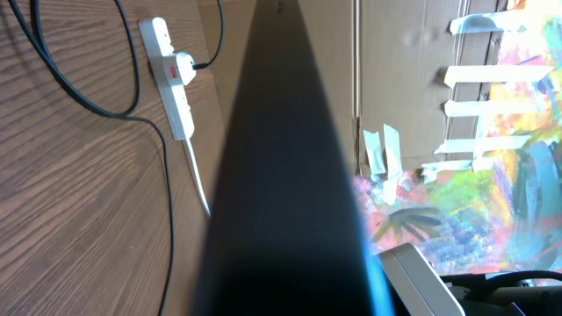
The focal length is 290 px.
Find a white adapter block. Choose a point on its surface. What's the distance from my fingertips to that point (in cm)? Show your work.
Where the fingertips would meet: pixel (278, 259), depth ≈ 9.5 cm
White adapter block: pixel (170, 65), depth ≈ 44.7 cm
Forward = object depth − fingertip depth = 44.7 − 9.5 = 35.2 cm
Right of the fingertips ≈ -17.4 cm
Down from the fingertips ≈ -18.1 cm
Straight-line distance = √(forward² + right² + down²) = √(35.2² + (-17.4)² + (-18.1)²) = 43.2 cm
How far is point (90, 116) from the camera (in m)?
0.308
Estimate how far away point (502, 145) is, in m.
1.003
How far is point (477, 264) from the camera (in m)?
1.253
